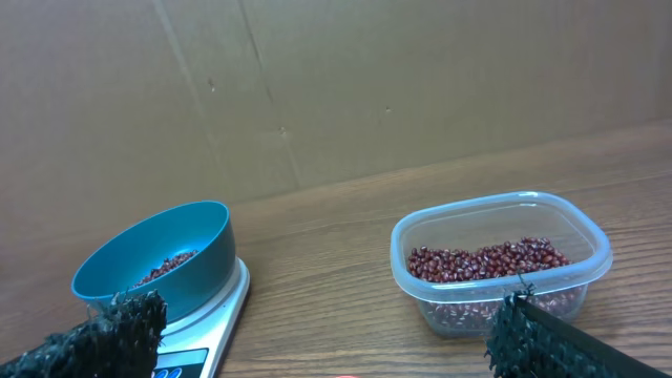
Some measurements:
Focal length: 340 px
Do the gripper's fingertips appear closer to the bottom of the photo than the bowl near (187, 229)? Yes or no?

Yes

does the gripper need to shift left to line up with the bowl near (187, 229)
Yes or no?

Yes

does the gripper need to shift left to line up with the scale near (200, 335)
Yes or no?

Yes

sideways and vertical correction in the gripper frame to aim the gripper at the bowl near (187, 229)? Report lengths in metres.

Left: 0.194m / down: 0.165m

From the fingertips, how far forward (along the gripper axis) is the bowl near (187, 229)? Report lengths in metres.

0.312m

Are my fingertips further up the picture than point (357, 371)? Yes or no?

Yes

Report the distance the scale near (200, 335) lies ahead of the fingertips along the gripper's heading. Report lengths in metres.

0.174m

